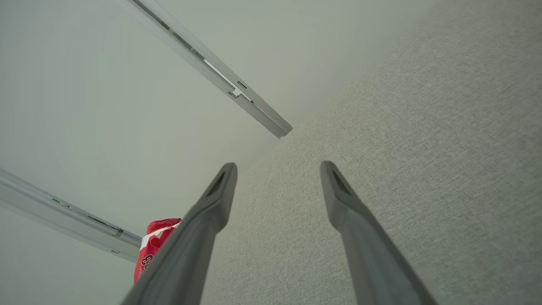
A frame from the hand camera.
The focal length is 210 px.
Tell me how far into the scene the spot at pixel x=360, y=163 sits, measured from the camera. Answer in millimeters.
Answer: Approx. 246 mm
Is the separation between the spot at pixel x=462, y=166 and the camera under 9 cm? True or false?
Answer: False
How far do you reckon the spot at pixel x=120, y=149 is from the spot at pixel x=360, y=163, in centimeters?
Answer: Approx. 95.7 cm
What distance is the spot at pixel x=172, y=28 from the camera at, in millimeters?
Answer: Approx. 630 mm
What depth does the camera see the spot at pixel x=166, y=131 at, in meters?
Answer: Approx. 0.821 m
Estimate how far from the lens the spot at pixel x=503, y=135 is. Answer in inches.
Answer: Approx. 6.1 in
